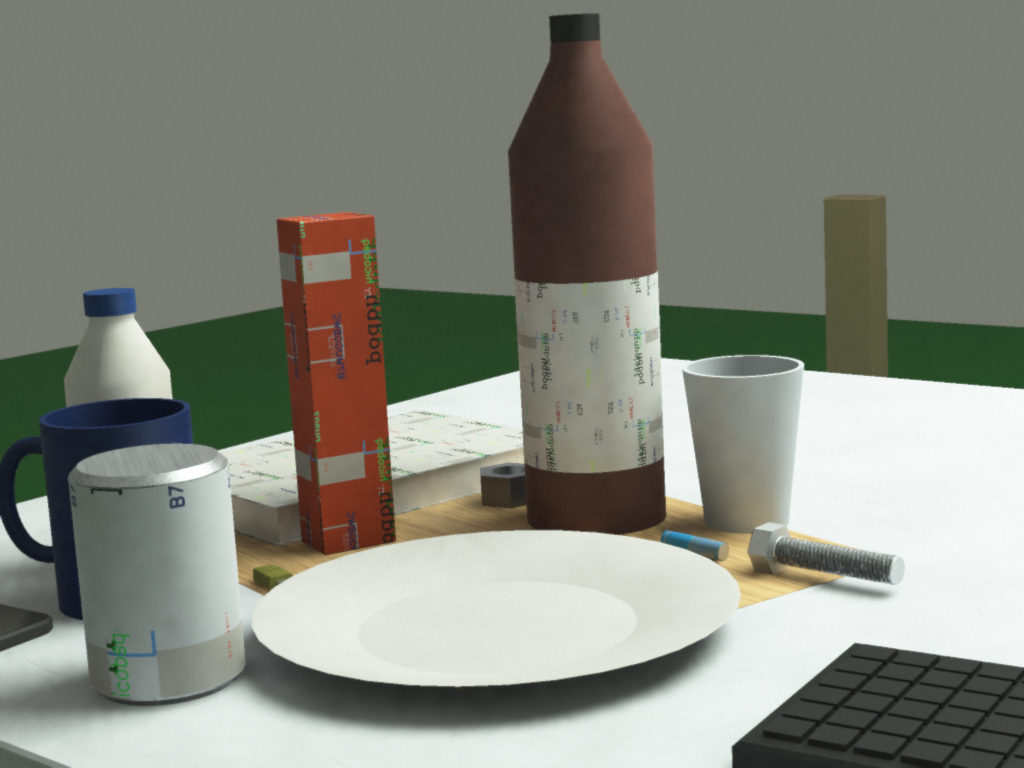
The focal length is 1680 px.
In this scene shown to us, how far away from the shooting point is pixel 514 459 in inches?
45.52

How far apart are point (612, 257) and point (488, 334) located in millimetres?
4882

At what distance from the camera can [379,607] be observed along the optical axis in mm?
891

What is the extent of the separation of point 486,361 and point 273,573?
438.5cm

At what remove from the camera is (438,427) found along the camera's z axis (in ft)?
4.051

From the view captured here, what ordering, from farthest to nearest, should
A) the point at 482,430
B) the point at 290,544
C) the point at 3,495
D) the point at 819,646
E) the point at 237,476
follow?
the point at 482,430 > the point at 237,476 > the point at 290,544 > the point at 3,495 > the point at 819,646

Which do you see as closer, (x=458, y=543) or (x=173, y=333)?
(x=458, y=543)

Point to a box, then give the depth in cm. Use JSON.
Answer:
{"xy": [337, 380], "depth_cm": 99.6}

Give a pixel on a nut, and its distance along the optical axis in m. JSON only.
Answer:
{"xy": [503, 485], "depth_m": 1.093}

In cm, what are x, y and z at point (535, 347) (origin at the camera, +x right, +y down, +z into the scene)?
(1.4, -2.2, 101.2)

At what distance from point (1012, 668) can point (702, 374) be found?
317 millimetres

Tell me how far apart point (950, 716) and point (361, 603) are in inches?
13.19

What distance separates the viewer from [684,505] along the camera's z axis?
3.537ft

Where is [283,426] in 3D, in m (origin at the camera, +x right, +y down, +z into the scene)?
(-0.613, 0.114, 4.501)

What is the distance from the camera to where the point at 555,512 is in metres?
1.024

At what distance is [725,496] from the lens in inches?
39.57

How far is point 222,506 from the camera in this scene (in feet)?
2.576

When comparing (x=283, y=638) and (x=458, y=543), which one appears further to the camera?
(x=458, y=543)

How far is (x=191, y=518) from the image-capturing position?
76.9cm
